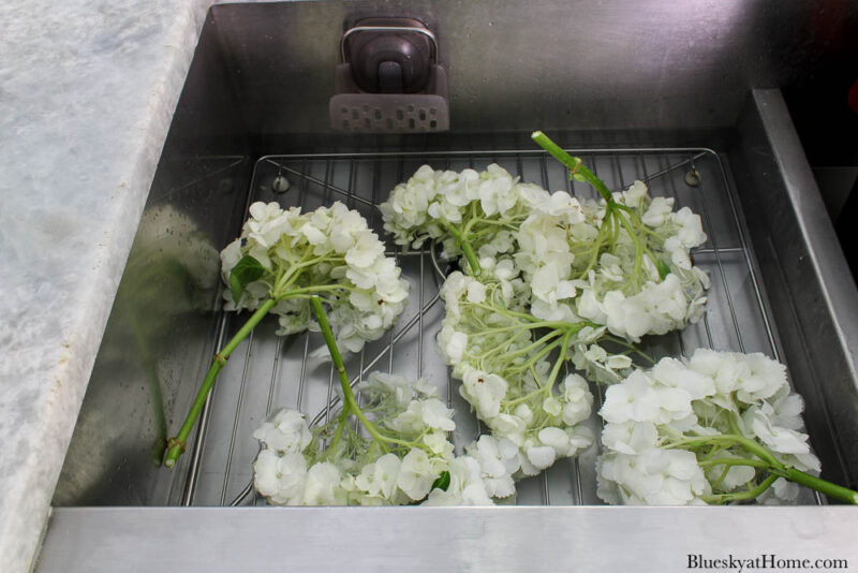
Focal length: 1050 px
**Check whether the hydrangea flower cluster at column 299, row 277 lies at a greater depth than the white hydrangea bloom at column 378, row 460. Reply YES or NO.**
YES

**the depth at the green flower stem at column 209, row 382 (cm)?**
approx. 81.7cm

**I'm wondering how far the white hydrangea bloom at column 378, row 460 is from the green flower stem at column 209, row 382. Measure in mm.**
approx. 159mm

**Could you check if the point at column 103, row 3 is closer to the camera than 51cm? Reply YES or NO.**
NO

